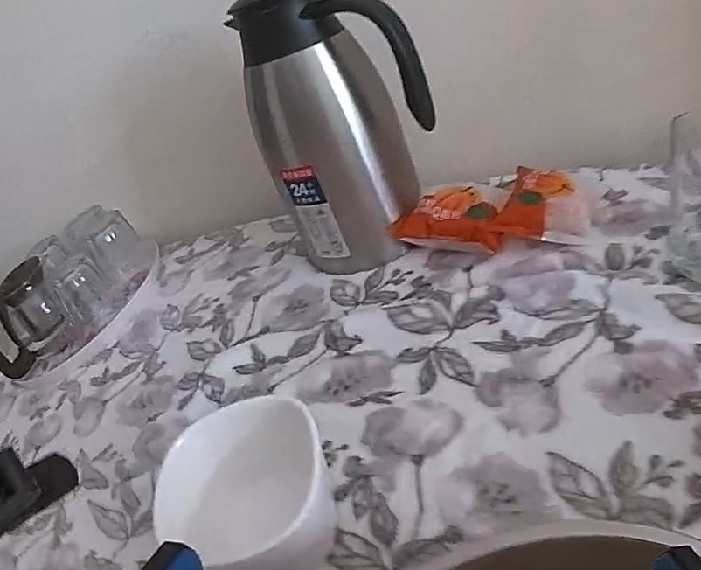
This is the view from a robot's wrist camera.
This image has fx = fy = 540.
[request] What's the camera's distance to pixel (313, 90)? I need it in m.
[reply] 0.422 m
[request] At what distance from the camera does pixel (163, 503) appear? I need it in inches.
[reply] 11.4 in
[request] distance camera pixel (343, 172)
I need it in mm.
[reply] 447 mm
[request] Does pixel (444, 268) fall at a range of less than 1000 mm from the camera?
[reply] yes
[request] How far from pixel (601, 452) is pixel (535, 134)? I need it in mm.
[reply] 373 mm
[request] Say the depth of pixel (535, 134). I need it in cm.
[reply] 53.7 cm
